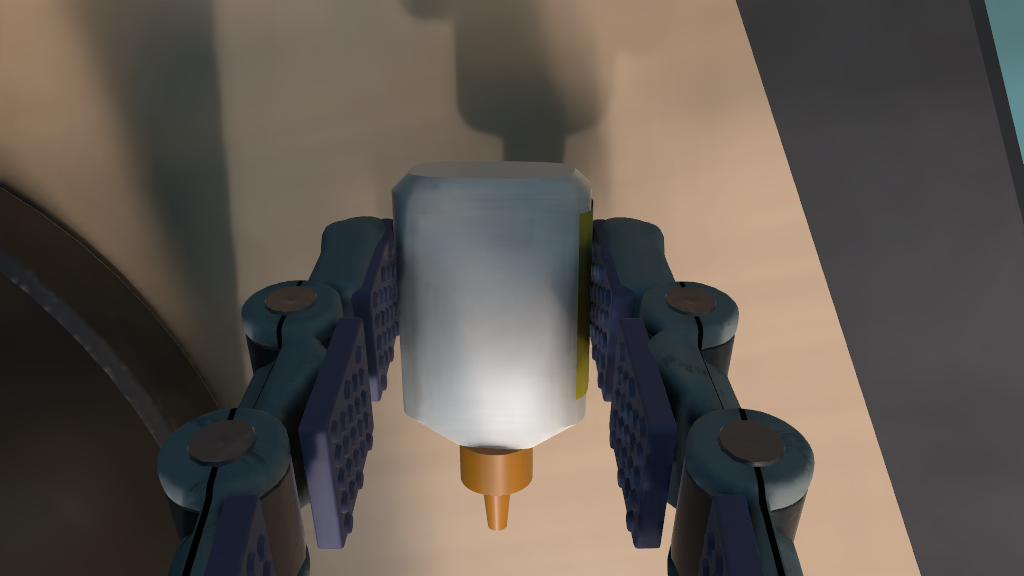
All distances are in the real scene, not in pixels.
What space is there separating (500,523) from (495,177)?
0.245 feet

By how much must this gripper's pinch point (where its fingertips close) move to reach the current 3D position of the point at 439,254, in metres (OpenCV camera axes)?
(-0.009, -0.012, 0.002)

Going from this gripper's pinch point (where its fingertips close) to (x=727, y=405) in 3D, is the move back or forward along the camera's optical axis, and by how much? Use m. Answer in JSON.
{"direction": "back", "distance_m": 0.029}

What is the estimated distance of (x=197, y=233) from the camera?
0.676 ft

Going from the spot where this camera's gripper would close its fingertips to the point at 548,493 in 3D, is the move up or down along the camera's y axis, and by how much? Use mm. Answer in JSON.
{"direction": "down", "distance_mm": 51}

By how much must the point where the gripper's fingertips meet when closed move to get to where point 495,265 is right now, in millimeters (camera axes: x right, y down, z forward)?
(0, -10, 1)

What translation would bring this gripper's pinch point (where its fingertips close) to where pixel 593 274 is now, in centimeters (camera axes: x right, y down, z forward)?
(1.8, -0.8, 0.6)

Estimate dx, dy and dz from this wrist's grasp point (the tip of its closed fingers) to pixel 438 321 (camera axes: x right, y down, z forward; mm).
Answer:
(-10, 0, 6)

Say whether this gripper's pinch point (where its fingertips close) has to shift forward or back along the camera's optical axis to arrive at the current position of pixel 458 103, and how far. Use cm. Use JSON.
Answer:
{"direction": "forward", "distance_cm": 4.9}

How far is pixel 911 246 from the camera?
0.18 metres

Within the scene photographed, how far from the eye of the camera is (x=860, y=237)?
18.7 cm

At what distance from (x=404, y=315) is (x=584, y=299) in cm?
3.4

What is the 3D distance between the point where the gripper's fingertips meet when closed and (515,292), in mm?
7

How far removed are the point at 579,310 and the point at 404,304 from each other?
32 millimetres

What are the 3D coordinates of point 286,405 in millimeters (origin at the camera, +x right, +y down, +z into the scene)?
(-30, 15, 105)

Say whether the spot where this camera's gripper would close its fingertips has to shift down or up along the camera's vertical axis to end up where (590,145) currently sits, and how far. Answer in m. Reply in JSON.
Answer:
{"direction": "up", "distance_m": 0.039}

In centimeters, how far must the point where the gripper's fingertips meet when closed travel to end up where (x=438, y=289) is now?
1.2

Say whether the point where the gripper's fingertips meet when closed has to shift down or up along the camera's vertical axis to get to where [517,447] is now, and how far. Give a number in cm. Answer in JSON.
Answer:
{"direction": "down", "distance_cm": 2.6}

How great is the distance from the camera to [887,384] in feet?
0.65

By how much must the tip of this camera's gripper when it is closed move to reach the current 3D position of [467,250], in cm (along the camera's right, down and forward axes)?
(-0.4, -1.2, 0.1)
